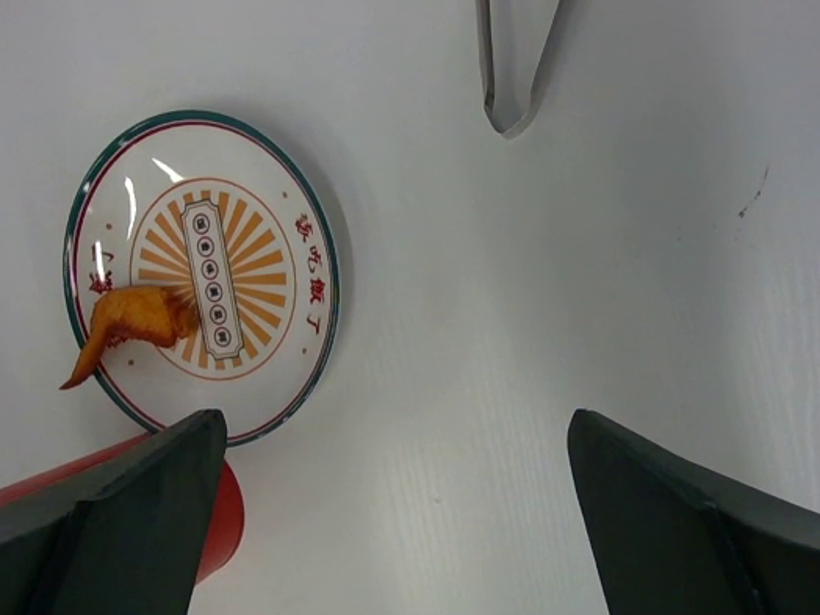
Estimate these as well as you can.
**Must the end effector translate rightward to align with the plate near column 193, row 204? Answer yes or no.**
No.

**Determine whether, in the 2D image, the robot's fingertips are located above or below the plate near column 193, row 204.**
Below.

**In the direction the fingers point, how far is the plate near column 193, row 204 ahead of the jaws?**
0.225 m.

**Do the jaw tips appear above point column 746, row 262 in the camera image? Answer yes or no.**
No.

